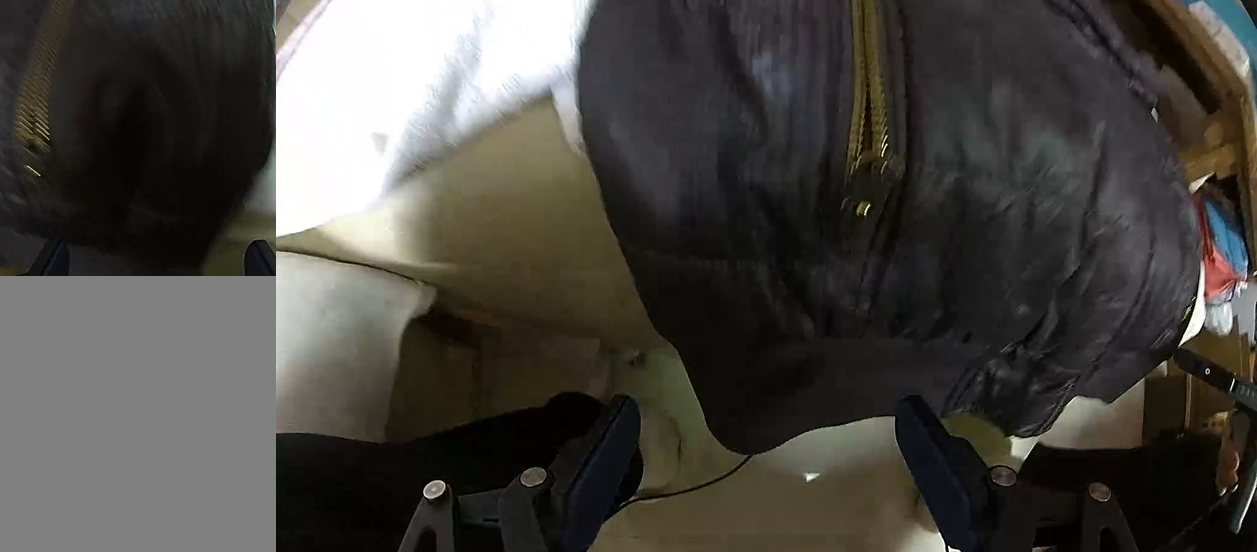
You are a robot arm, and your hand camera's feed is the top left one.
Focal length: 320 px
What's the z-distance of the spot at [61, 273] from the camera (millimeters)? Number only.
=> 100
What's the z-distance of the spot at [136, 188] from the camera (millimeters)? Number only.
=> 134
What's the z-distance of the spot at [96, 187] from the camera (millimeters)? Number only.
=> 136
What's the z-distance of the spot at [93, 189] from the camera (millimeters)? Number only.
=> 137
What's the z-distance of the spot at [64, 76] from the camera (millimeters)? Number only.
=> 122
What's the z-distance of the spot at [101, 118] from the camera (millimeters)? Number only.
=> 124
